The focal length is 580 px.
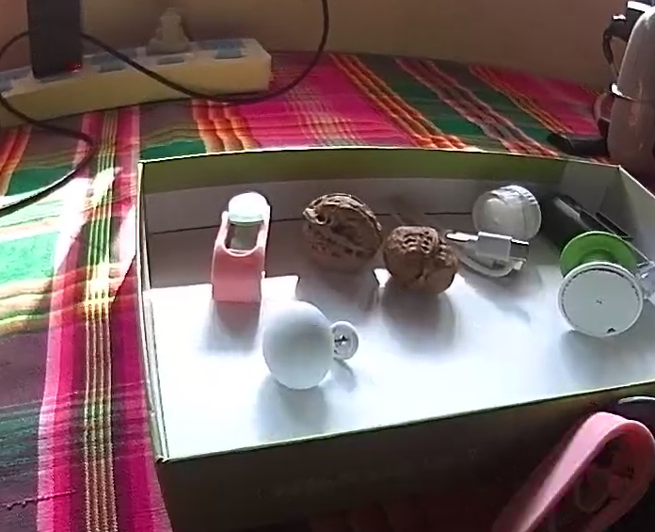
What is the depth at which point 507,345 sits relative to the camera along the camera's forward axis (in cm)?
20.8

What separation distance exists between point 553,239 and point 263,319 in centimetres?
14.8

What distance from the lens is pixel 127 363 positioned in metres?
0.186

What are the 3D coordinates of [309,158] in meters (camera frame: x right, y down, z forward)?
(-0.008, -0.046, 0.245)

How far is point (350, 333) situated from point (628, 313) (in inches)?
4.38

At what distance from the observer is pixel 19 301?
0.680 feet

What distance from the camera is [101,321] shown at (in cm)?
20.0

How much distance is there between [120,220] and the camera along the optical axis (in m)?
0.254

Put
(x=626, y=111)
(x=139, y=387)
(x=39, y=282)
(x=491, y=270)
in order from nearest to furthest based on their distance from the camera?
(x=139, y=387) < (x=39, y=282) < (x=491, y=270) < (x=626, y=111)

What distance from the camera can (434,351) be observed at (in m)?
0.200

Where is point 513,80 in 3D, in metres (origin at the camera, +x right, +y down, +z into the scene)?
(0.179, -0.198, 0.554)

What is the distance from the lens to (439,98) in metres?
0.458

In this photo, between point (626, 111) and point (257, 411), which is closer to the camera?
point (257, 411)

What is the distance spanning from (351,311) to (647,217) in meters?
0.171

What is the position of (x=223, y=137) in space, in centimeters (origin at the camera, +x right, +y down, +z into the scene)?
(-6.1, -7.7, 33.3)

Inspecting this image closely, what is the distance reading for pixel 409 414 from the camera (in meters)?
0.175

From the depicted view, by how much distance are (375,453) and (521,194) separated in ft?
0.536

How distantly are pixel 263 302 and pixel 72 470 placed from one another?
91 millimetres

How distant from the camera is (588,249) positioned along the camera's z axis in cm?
22.7

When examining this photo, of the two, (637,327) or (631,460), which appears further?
(637,327)

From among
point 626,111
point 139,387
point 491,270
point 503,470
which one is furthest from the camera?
point 626,111

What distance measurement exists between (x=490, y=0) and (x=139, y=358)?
0.519m

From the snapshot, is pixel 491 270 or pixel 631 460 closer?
pixel 631 460
